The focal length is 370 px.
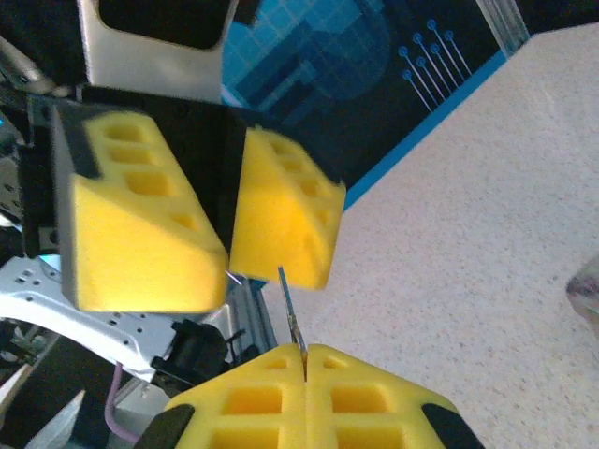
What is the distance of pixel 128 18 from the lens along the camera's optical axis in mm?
118

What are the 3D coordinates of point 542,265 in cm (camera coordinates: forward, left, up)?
(35.3, -23.5, -3.6)

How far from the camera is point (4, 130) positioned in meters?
0.200

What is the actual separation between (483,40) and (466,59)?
4.9 centimetres

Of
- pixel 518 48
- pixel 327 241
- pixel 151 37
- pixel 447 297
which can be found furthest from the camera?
pixel 518 48

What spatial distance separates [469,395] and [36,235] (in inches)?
13.25

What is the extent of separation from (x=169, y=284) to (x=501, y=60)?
0.862 metres

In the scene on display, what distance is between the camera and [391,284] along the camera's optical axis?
0.478 meters

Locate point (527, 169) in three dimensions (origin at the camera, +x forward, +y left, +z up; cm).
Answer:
(45.4, -28.3, 7.3)

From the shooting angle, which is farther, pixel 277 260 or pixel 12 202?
pixel 12 202

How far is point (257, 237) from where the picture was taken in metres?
0.130

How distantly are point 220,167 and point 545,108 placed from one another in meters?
0.542

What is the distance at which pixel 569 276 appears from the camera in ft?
1.074

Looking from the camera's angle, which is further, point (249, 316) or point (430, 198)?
point (249, 316)

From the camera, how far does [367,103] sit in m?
0.731

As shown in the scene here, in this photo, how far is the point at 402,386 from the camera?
6.9 centimetres

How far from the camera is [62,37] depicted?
0.533 ft
